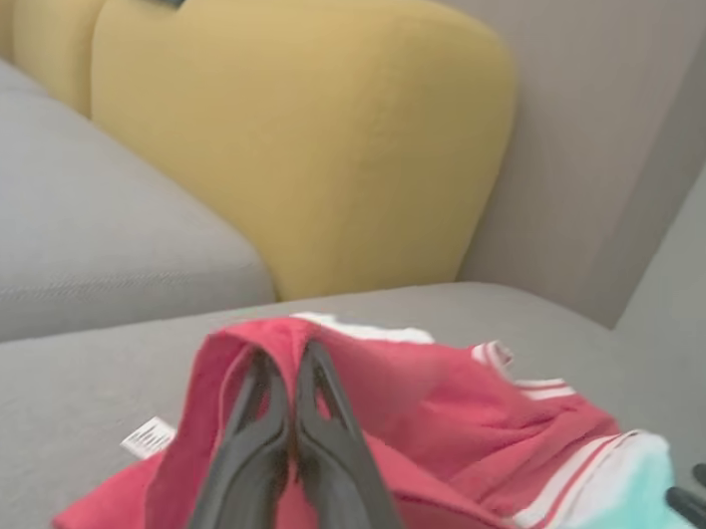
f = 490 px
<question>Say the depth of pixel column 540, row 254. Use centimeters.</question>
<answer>76.5</answer>
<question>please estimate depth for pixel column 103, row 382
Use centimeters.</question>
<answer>28.8</answer>
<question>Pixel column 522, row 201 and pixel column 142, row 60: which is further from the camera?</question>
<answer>pixel column 142, row 60</answer>
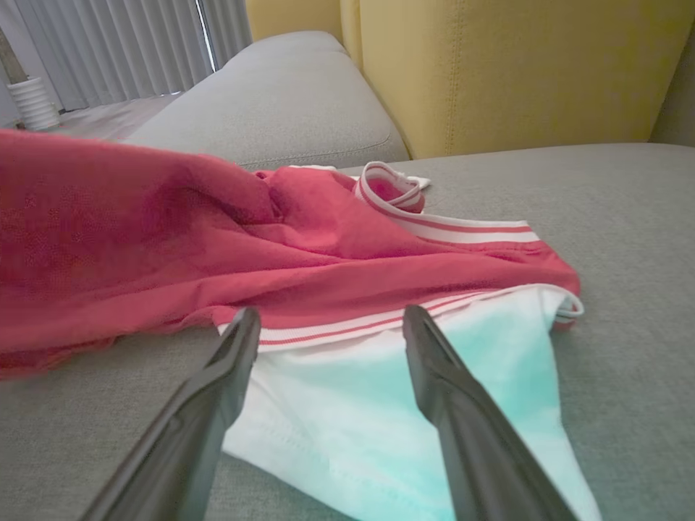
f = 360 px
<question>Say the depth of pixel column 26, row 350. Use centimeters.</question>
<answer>16.2</answer>
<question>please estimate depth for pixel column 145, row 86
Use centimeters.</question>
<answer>333.4</answer>
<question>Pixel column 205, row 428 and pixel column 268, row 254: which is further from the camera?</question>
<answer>pixel column 268, row 254</answer>
